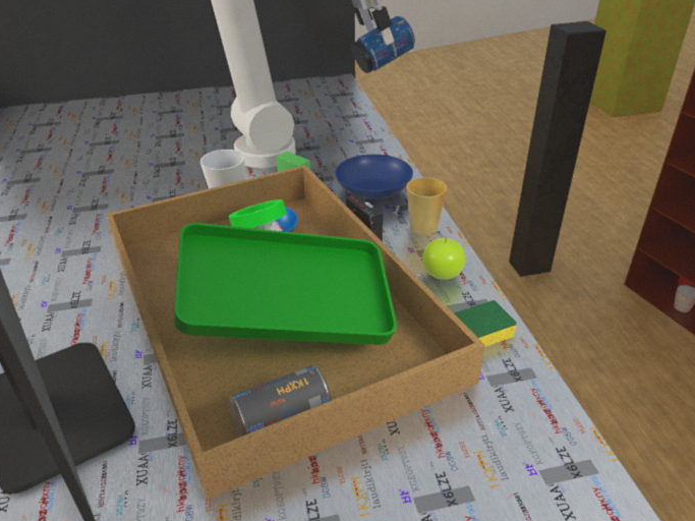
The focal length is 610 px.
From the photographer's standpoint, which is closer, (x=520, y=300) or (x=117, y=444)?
(x=117, y=444)

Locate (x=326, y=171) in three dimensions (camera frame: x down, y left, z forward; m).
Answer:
(-0.204, 0.049, 1.395)

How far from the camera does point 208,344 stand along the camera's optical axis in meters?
0.939

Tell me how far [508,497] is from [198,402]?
424 mm

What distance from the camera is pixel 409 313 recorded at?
989mm

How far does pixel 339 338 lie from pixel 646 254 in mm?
1999

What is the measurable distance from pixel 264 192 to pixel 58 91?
0.904 metres

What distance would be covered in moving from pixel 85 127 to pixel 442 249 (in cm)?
108.7

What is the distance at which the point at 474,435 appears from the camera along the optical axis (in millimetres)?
798

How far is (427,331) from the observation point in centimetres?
94.9

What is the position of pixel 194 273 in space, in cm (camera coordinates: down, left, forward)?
(1.8, 21.8, 87.1)

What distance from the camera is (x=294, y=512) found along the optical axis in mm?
713

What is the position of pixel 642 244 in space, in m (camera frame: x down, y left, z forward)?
(-0.062, -1.152, 2.388)

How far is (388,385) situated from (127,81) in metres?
1.395

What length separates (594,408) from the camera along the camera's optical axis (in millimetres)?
1983

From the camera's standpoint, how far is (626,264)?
2.611 metres

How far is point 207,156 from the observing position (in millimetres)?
1253

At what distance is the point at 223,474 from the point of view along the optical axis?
0.716 metres

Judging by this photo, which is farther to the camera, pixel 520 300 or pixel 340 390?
pixel 520 300

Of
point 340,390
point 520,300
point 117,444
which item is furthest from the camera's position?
point 520,300

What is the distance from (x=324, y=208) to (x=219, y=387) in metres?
0.462

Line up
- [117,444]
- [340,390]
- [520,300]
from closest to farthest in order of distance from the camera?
[117,444], [340,390], [520,300]
